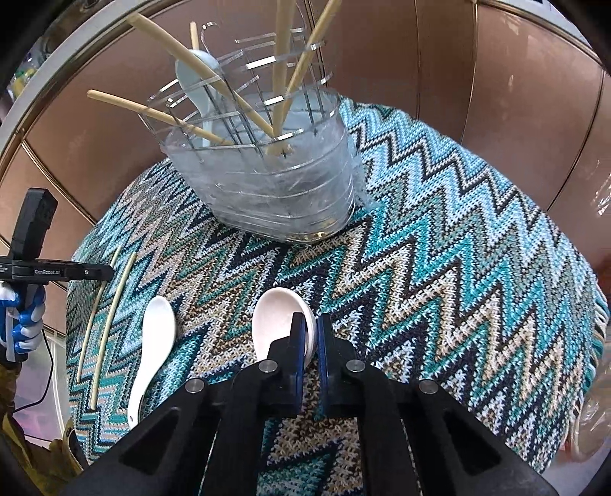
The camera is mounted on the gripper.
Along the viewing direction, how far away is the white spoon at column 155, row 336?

Around 15.3 cm.

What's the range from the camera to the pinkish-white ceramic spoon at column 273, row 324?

Around 14.5 cm.

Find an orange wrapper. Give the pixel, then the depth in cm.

I don't see an orange wrapper.

